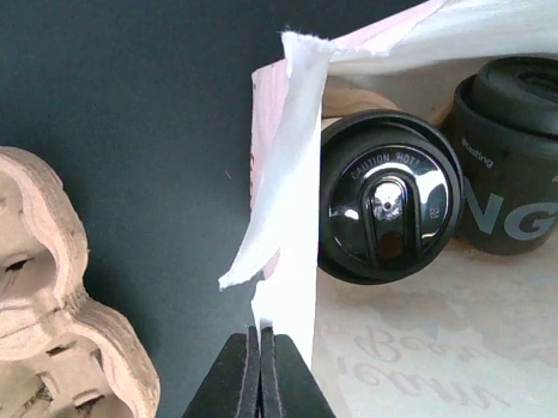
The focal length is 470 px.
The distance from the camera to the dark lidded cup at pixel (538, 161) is 232 mm.
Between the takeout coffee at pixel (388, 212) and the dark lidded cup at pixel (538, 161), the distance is 78 mm.
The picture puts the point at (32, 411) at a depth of 310 mm.
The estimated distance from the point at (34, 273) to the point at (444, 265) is 255 mm.
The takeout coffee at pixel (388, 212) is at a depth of 228 mm.
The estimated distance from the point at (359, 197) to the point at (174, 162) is 162 mm.
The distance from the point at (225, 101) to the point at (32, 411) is 248 mm.
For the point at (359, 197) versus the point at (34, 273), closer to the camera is the point at (359, 197).
